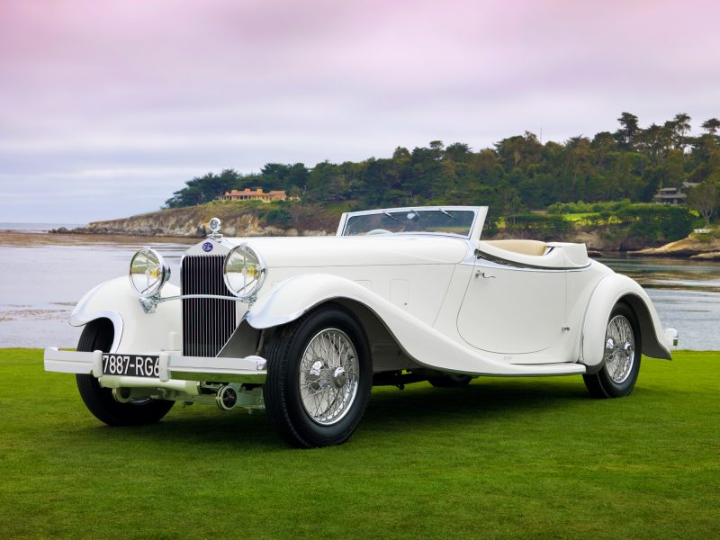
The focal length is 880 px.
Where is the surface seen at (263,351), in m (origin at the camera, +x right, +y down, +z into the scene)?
(-0.63, 0.53, 5.75)

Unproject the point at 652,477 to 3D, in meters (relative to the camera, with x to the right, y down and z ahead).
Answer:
(1.58, 1.12, 4.77)

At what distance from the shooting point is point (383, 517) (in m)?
3.95

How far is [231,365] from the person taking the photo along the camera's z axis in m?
5.19

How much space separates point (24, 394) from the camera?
786 centimetres

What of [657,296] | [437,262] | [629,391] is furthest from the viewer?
[657,296]

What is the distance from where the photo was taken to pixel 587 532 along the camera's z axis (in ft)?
12.3

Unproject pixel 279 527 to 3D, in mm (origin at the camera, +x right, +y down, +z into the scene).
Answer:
(-344, 1101, 3768)

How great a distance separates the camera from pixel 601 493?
4.40 meters

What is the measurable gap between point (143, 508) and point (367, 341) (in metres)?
2.15

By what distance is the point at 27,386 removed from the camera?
27.4ft

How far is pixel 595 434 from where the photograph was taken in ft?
20.0

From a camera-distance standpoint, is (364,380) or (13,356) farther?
(13,356)

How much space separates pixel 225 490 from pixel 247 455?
922 mm

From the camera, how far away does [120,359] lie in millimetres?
5637

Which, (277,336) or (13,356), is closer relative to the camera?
(277,336)

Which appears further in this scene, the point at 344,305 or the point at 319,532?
the point at 344,305

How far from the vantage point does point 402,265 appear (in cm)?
656

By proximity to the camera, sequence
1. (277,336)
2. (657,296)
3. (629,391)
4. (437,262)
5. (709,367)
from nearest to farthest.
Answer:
(277,336)
(437,262)
(629,391)
(709,367)
(657,296)

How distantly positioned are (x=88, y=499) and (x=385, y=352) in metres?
2.79

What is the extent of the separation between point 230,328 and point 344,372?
2.64ft

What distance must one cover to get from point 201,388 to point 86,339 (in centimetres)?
124

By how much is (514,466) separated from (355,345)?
4.38 ft
